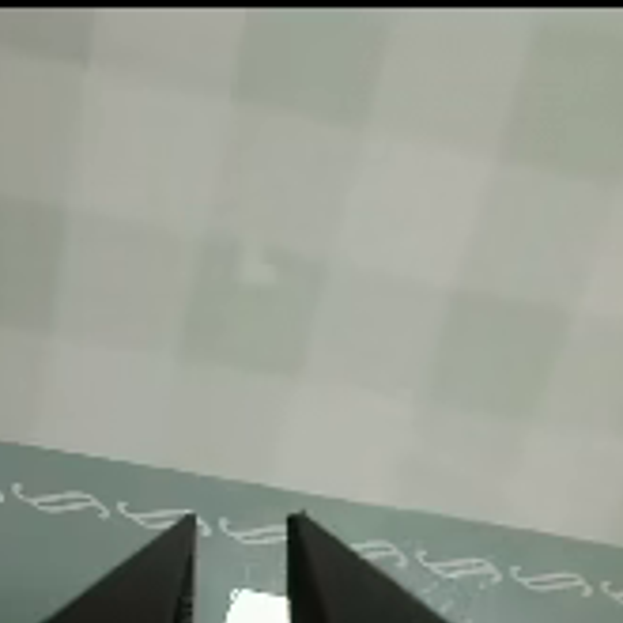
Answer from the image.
Operator: How far is the surface at (583, 266) from me, looking through this camera?
Robot: About 28.0 centimeters.
Operator: In this picture, how far from the camera is the surface at (235, 232)?
Robot: About 26.2 centimeters.
Operator: For this image, determine the depth of the surface at (9, 334).
Robot: About 26.2 centimeters.
Operator: What is the depth value of the surface at (319, 186)?
Robot: About 26.1 centimeters.
Operator: So is the surface at (379, 239) further from the camera than 10 centimeters, would you say? Answer yes or no.
Robot: Yes.
Operator: How far back from the lens is the surface at (16, 417)?
Robot: About 27.2 centimeters.
